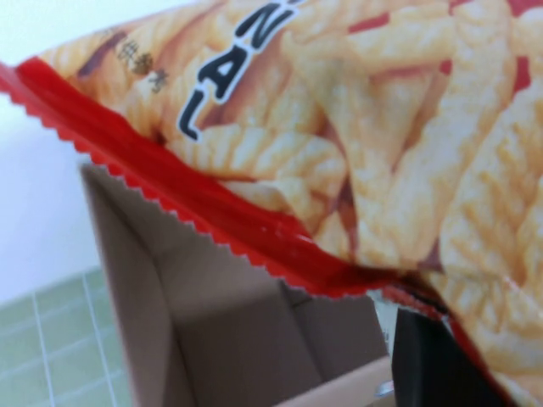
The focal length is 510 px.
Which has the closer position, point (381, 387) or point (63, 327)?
point (381, 387)

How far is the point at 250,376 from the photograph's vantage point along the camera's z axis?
1.338 ft

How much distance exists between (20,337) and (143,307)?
6.55 inches

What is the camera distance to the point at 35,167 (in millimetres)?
362

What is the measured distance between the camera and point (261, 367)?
1.348ft

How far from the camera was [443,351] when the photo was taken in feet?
0.285

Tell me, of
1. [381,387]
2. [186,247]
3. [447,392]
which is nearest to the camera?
[447,392]

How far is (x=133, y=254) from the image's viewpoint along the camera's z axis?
1.299ft

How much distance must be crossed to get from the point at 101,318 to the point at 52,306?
0.165ft

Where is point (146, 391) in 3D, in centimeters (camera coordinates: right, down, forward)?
(-6.6, 9.9, 28.1)

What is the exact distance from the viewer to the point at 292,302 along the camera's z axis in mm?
437

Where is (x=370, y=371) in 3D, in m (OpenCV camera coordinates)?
(0.050, 0.080, 0.253)

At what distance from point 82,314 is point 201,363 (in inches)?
4.78

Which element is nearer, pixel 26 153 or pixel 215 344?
pixel 26 153

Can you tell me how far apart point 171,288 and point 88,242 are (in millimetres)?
83

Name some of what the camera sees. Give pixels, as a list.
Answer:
- red bag (356, 144)

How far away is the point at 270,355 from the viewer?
0.415m

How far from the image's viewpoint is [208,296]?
450 millimetres
